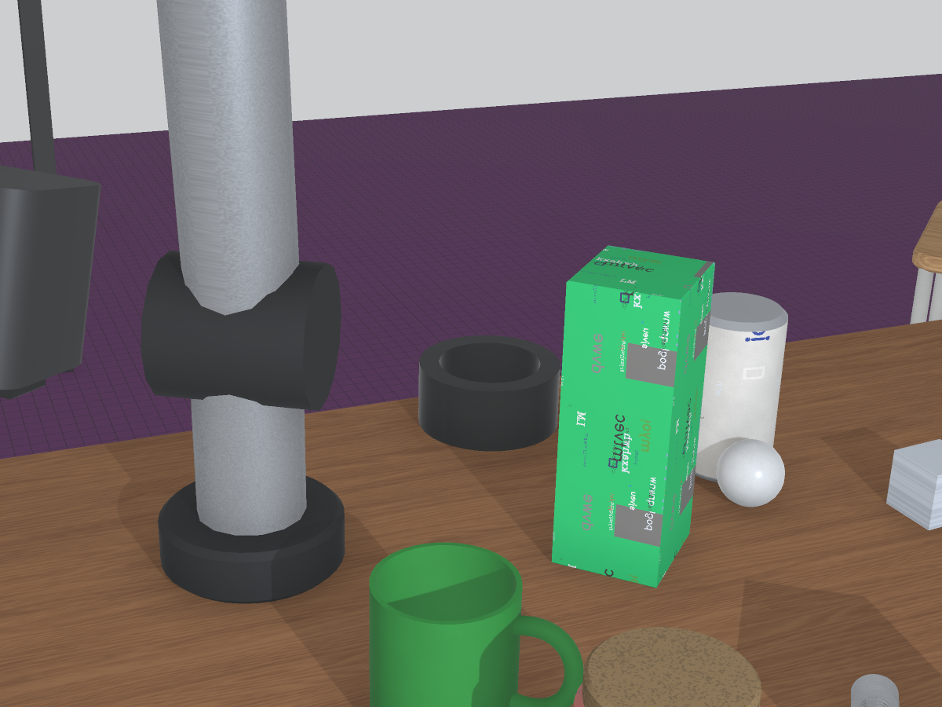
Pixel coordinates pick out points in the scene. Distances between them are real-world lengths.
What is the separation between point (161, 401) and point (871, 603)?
2.366 meters

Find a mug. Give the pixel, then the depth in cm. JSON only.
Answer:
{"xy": [455, 648], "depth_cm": 71.3}

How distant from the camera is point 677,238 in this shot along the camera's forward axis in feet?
13.677

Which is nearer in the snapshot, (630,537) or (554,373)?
(630,537)

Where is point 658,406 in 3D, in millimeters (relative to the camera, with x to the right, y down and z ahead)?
(109, 31, 851)

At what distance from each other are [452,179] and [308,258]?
0.881 meters

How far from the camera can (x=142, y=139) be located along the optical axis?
5.023 m

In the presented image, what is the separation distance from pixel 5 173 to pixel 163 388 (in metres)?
0.444

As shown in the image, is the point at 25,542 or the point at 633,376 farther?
the point at 25,542

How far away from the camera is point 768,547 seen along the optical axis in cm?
94.6

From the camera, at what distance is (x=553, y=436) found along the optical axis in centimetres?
108.8

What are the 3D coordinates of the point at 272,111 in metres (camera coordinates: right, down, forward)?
(-0.106, -0.129, 0.774)

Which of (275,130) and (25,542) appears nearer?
(275,130)

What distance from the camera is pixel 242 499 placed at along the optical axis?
86.5 cm

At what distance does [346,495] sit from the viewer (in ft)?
3.268

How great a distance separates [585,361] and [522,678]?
187 mm

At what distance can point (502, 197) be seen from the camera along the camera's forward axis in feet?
14.749

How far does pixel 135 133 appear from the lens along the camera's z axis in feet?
16.695
